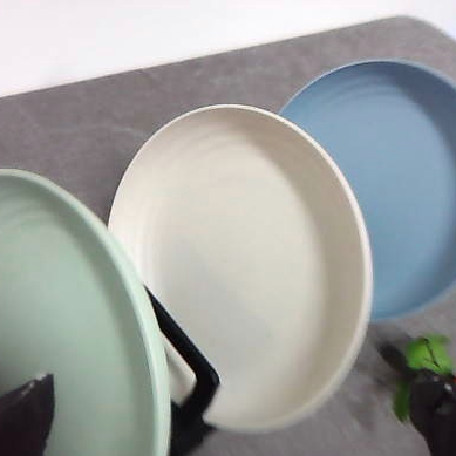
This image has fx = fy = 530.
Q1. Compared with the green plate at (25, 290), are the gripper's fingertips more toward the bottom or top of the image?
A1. bottom

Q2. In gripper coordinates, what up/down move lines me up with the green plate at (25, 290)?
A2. down: 1.1 inches

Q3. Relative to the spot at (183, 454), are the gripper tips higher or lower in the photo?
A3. higher

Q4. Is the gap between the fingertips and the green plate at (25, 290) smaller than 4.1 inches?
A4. no

